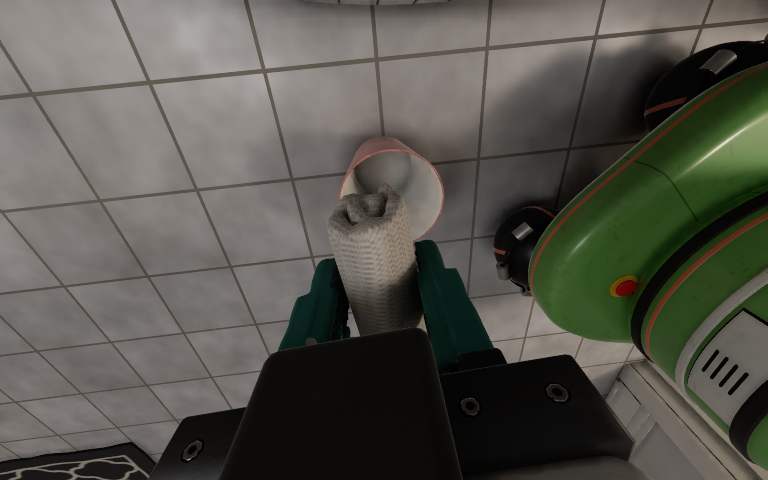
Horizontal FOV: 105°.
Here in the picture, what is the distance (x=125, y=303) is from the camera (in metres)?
0.76

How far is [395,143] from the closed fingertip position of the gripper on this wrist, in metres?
0.39

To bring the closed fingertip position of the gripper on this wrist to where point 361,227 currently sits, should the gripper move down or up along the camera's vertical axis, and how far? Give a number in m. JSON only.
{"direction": "up", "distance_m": 0.021}

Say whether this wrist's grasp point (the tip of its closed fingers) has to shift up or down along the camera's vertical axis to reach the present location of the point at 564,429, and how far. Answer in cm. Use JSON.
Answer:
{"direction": "down", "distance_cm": 1.8}

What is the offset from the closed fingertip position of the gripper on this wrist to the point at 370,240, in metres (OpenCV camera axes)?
(-0.003, -0.017, -0.057)

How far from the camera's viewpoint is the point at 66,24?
1.555 ft

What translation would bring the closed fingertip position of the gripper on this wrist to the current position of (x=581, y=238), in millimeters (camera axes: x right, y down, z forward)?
(314, -19, 308)

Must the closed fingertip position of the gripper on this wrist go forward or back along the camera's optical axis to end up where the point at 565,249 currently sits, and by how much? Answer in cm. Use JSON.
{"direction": "forward", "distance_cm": 32.5}

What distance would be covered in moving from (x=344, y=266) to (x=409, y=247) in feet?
0.09

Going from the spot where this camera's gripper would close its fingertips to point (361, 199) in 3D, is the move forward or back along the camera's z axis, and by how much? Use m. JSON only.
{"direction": "back", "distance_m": 0.025}

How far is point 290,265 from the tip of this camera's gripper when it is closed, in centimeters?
63.4

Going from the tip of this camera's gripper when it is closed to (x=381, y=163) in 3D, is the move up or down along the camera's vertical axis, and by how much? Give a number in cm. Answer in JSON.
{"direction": "up", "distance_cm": 18.0}

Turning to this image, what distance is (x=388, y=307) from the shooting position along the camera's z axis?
0.377ft

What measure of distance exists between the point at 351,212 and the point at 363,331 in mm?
53

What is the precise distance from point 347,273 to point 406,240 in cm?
2.7

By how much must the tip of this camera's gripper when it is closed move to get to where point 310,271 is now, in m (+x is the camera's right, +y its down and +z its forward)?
(-0.187, 0.064, 0.601)

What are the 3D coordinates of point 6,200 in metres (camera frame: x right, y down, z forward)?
(-0.777, -0.081, 0.607)

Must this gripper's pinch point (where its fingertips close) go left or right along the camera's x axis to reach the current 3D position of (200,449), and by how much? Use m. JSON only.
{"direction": "left", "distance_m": 0.038}

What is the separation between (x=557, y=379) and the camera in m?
0.06

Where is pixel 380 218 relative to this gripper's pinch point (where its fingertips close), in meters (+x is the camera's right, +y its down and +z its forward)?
(0.001, -0.025, -0.048)
